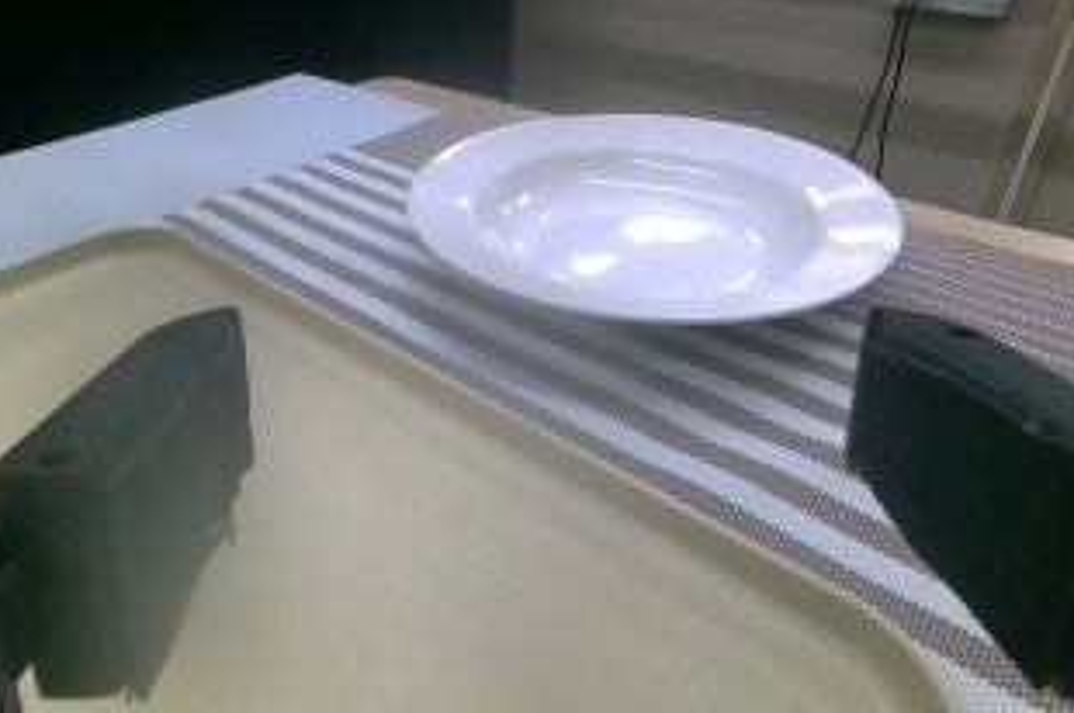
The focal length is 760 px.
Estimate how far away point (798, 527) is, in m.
0.216
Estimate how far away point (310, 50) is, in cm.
101.8
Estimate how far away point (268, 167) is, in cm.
46.7
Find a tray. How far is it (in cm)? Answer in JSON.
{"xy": [459, 572], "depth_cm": 20.2}
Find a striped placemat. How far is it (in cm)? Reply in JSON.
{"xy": [708, 406], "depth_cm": 26.3}
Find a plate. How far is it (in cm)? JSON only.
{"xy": [625, 219], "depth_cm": 37.7}
